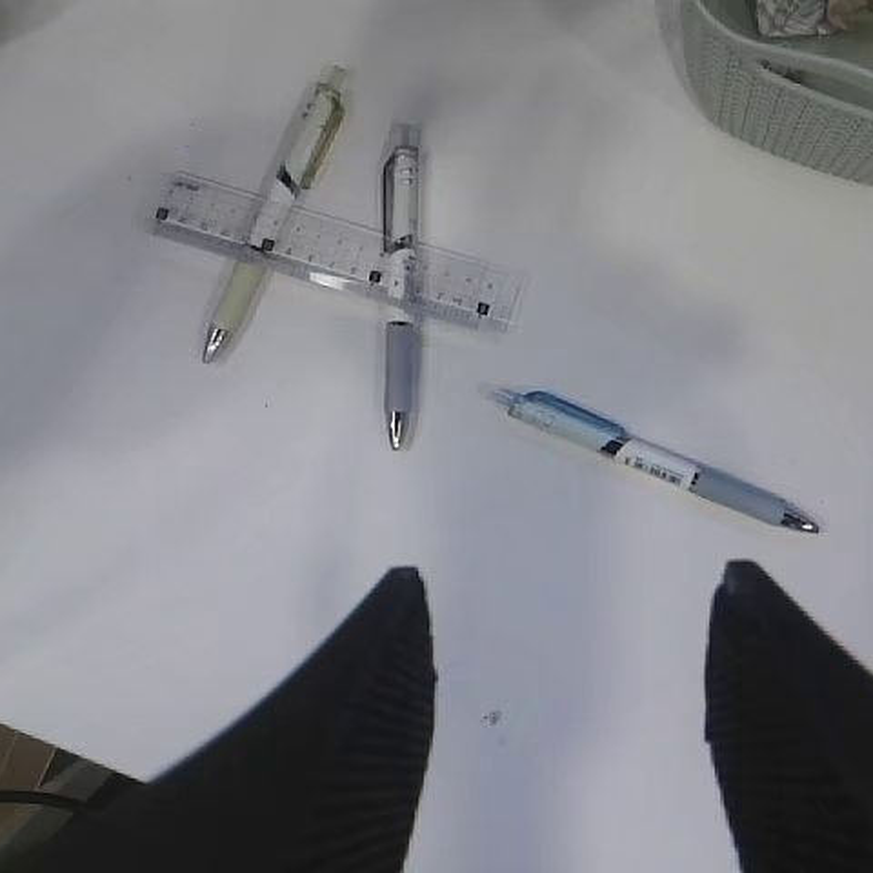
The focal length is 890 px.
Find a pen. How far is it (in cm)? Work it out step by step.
Location: (544, 410)
Edge pixels: (496, 389), (816, 531)
Span in pixels = sqrt((816 - 496)^2 + (531 - 389)^2) = 350 px
Actual span ≈ 14.8 cm
Distance from the camera = focal length * actual span / span in pixels = 890 * 14.8 / 350 = 37.6 cm
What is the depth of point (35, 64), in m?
0.428
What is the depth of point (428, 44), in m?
0.423
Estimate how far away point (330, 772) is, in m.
0.074
